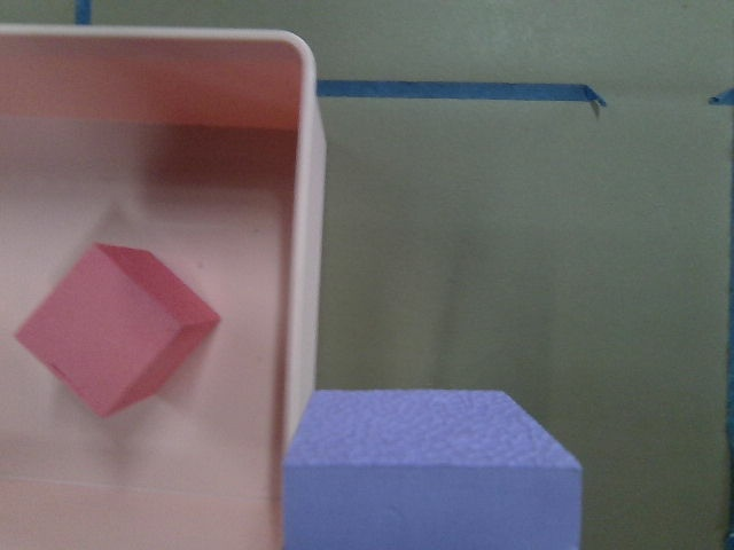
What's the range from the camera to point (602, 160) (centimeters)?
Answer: around 31.0 cm
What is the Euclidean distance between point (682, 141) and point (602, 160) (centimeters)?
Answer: around 4.7 cm
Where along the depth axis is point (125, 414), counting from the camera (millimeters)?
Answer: around 320 mm
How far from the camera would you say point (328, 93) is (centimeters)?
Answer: around 32.0 cm
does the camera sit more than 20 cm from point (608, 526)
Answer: yes
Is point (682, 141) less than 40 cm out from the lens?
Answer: yes
